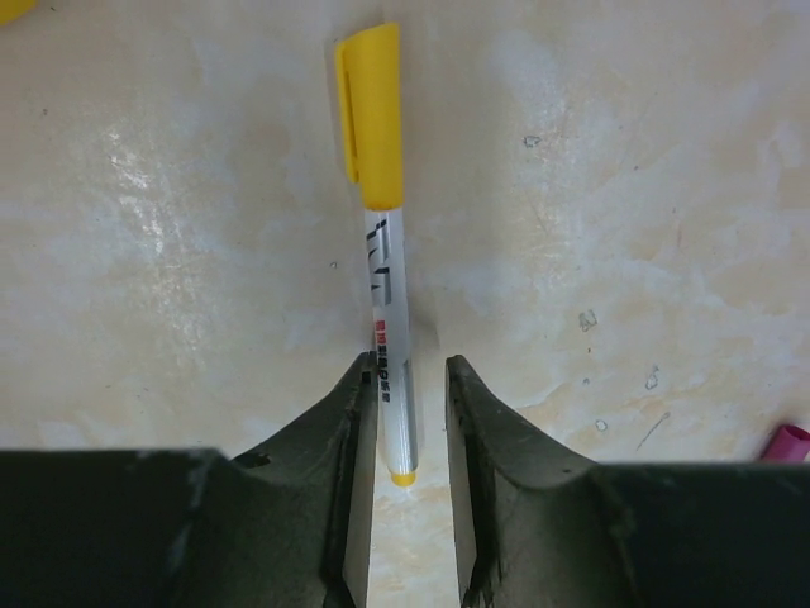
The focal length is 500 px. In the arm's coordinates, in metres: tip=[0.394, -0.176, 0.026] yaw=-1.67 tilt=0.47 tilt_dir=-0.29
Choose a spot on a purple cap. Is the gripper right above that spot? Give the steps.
Purple cap: pixel (789, 446)
Going straight down, the gripper lands at: (414, 364)
Offset right in the picture ≈ 0.145 m
Offset up in the picture ≈ -0.050 m
Picture right, in the arm's axes = (cos(yaw), sin(yaw)) = (cos(-1.67), sin(-1.67)) = (-0.099, -0.995)
Picture up, in the arm's axes = (-sin(yaw), cos(yaw)) = (0.995, -0.099)
Move = offset right × picture right + offset up × picture up = 0.145 × (-0.099, -0.995) + (-0.050) × (0.995, -0.099) = (-0.064, -0.139) m
Goal = tip + move = (0.394, -0.176) + (-0.064, -0.139) = (0.330, -0.315) m
Length of the move = √((-0.064)² + (-0.139)²) = 0.153 m
Lined up (within 0.02 m)? 0.153 ≥ 0.02, so no
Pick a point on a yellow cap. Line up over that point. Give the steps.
Yellow cap: pixel (367, 57)
Going straight down, the gripper lands at: (414, 364)
Offset right in the picture ≈ -0.009 m
Offset up in the picture ≈ 0.084 m
Picture right, in the arm's axes = (cos(yaw), sin(yaw)) = (cos(-1.67), sin(-1.67)) = (-0.099, -0.995)
Picture up, in the arm's axes = (-sin(yaw), cos(yaw)) = (0.995, -0.099)
Move = offset right × picture right + offset up × picture up = -0.009 × (-0.099, -0.995) + 0.084 × (0.995, -0.099) = (0.084, 0.001) m
Goal = tip + move = (0.394, -0.176) + (0.084, 0.001) = (0.478, -0.175) m
Length of the move = √(0.084² + 0.001²) = 0.084 m
Lined up before the move (within 0.02 m)? 0.084 ≥ 0.02, so no
